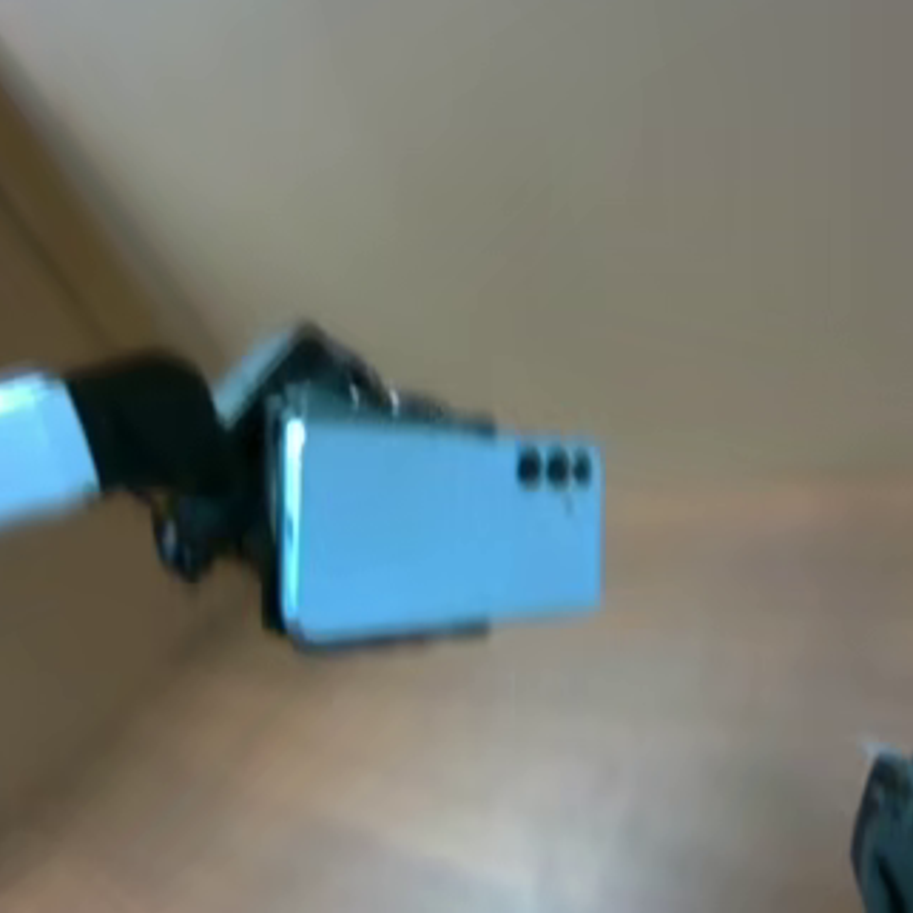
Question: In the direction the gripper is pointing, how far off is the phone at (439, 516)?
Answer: Approximately 21.7 cm

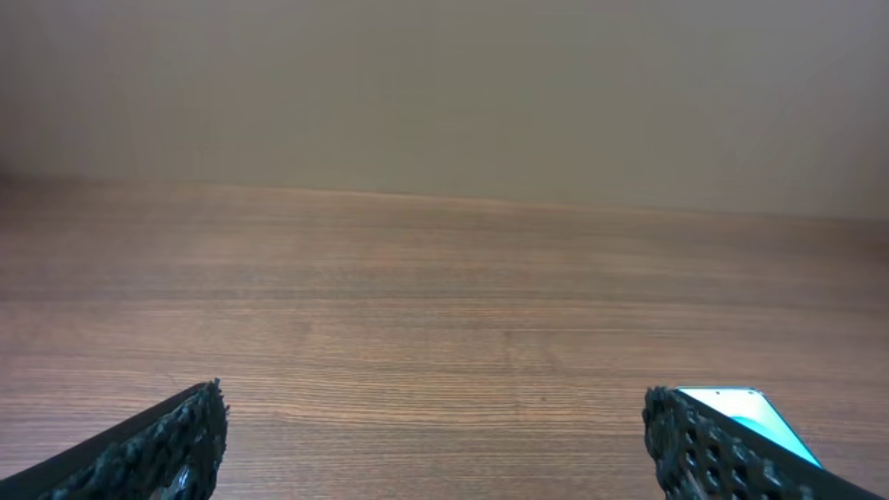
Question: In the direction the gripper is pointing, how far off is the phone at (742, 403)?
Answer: Approximately 17.1 cm

